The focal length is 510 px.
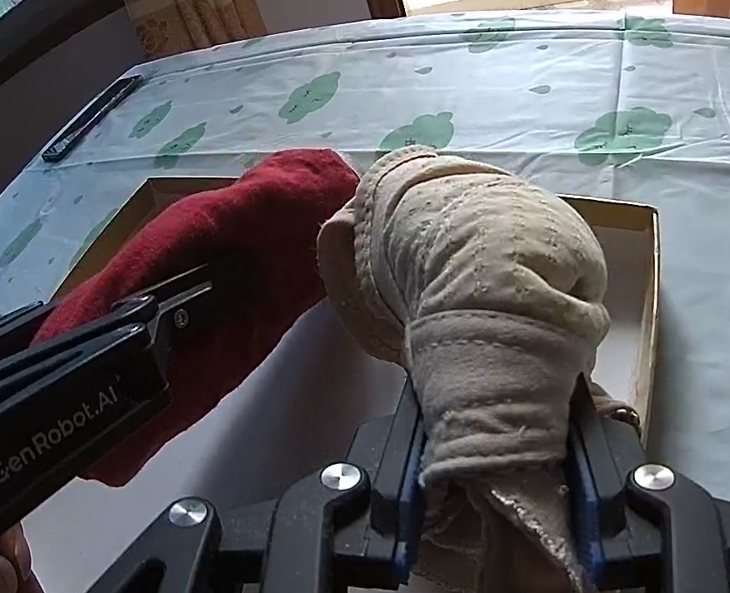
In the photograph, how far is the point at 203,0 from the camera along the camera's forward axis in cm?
84.1

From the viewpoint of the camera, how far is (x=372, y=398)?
17.8 centimetres

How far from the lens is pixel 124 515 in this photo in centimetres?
17.9

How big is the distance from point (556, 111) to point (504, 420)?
0.229m

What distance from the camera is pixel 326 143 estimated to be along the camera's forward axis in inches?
11.72

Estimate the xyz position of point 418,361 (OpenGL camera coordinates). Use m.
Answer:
(0.009, -0.011, -0.084)

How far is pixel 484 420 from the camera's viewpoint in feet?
0.238

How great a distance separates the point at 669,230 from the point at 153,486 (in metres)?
0.230

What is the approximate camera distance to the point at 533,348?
0.076m

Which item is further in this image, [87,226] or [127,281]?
[87,226]

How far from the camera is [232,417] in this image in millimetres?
193

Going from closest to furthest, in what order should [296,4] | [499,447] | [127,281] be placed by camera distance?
[499,447] → [127,281] → [296,4]

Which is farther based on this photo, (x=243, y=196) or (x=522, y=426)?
(x=243, y=196)

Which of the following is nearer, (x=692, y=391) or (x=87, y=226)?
(x=692, y=391)

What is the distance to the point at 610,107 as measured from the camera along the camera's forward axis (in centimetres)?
23.9

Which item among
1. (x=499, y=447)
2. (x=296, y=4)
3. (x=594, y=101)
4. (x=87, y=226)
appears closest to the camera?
(x=499, y=447)

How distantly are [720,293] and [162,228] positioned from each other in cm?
18.2

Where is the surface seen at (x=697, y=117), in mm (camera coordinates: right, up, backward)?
(168, 92, -214)

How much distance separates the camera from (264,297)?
144 millimetres

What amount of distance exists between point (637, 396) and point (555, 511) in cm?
8.7

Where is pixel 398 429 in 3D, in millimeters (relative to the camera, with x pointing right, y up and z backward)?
(5, -22, -83)

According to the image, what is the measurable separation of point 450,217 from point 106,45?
1192mm

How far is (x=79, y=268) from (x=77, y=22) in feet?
3.398
